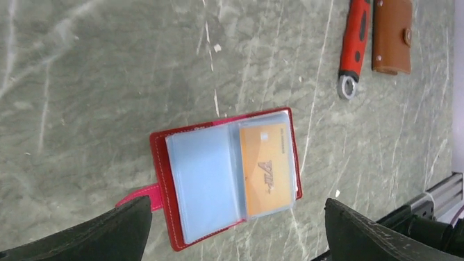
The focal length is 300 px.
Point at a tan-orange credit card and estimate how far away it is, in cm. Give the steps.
Pixel: (265, 145)
Opposite edges: (263, 126), (271, 209)
Span in pixels = sqrt((271 - 263)^2 + (209 - 126)^2) = 83 px
True span: about 8.4 cm
Depth = focal length * true span / span in pixels = 300 * 8.4 / 83 = 30.4 cm
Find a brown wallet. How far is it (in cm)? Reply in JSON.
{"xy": [392, 19], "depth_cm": 41.6}
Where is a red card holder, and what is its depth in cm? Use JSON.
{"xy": [160, 191], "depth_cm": 24.5}
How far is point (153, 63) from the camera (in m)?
0.237
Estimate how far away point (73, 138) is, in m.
0.207
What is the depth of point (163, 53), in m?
0.241
